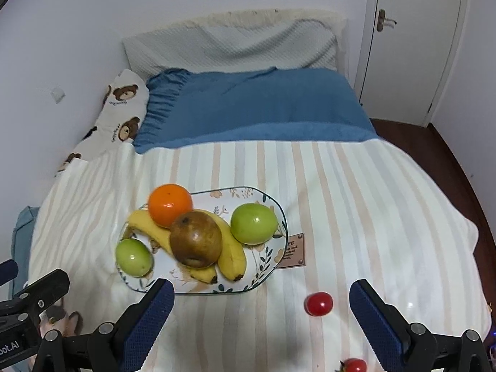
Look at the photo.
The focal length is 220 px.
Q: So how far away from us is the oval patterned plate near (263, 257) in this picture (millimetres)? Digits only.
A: 290
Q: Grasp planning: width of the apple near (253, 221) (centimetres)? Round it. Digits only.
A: 6
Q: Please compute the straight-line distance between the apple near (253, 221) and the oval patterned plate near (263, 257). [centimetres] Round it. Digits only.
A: 5
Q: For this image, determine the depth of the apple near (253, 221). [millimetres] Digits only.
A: 274
